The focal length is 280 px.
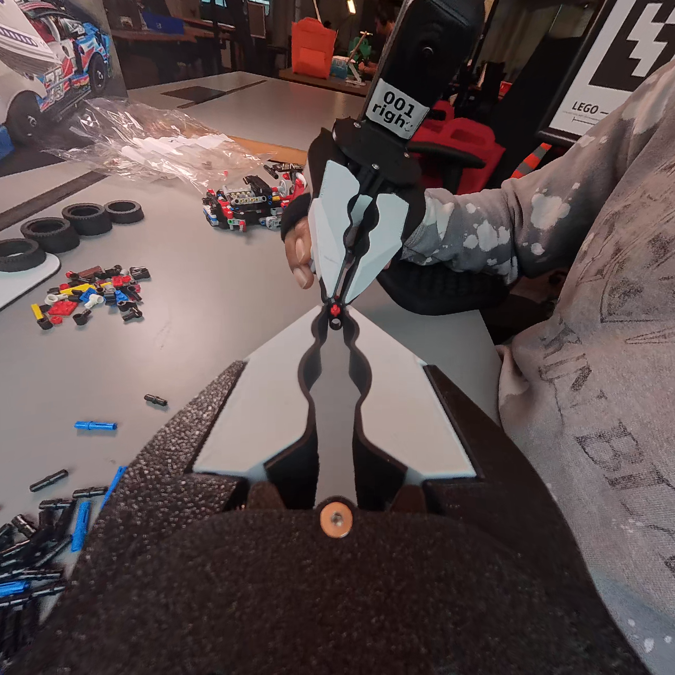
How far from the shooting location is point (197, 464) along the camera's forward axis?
6.5 centimetres

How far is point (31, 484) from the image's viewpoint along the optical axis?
0.17 m

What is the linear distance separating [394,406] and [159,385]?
8.56 inches

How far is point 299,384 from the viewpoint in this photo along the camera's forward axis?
0.09 m

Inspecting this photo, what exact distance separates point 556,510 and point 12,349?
1.152ft

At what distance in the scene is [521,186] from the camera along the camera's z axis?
350 millimetres

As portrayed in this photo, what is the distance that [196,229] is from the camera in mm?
395

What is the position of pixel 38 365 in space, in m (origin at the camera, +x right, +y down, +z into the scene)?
(-0.235, 0.022, 0.222)

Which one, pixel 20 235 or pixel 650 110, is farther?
pixel 20 235

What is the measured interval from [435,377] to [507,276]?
37.6 centimetres

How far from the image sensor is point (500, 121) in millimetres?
1039

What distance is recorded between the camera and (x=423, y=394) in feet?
0.28

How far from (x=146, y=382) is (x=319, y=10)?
5.47 metres

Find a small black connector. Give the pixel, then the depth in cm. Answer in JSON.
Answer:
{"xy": [335, 324], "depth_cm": 14.5}

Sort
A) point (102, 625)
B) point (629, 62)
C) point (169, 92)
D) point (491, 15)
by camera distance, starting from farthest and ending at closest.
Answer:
point (491, 15) > point (169, 92) > point (629, 62) > point (102, 625)

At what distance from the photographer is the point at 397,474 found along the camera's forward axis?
66 millimetres

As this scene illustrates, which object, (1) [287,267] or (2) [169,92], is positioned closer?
(1) [287,267]

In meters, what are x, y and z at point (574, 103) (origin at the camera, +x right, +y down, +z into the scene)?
(0.439, -0.432, 0.524)
